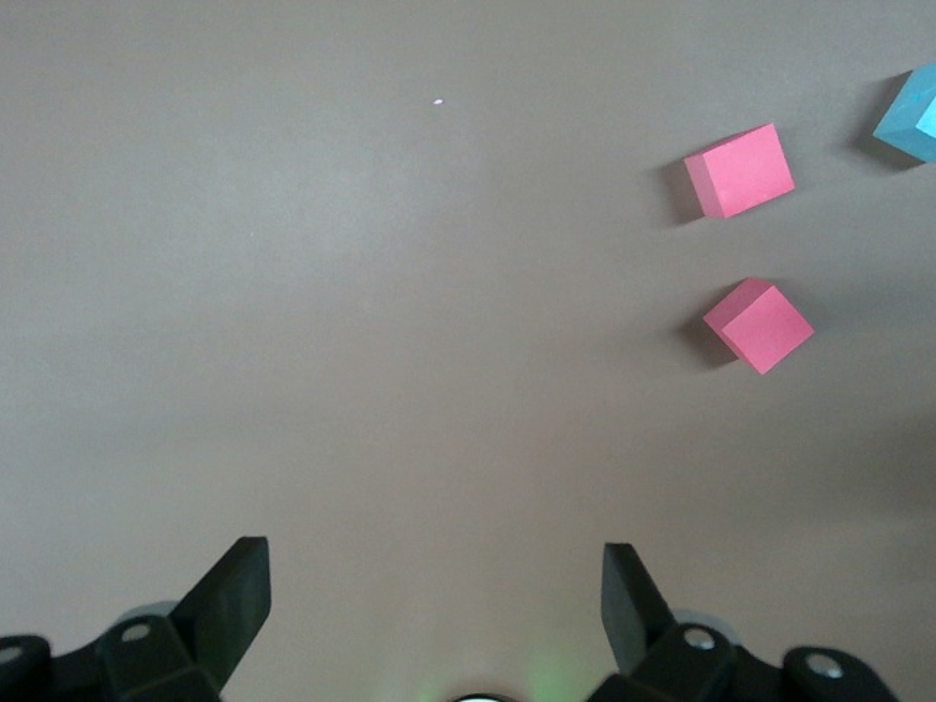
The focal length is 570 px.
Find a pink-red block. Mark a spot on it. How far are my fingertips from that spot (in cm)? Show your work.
Where the fingertips would meet: at (436, 571), depth ~ 16.4 cm
Pink-red block: at (755, 321), depth ~ 50.9 cm
Forward = object depth - fingertip depth = 50.9 - 16.4 = 34.5 cm
Right of the fingertips ~ 26.5 cm
Down from the fingertips ~ -9.5 cm
Distance = sqrt(forward**2 + right**2 + down**2) = sqrt(34.5**2 + 26.5**2 + (-9.5)**2) = 44.5 cm
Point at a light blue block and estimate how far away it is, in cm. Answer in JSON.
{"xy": [908, 125], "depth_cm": 47.0}
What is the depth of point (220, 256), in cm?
59.6
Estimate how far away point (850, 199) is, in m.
0.531
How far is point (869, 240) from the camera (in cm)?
53.9
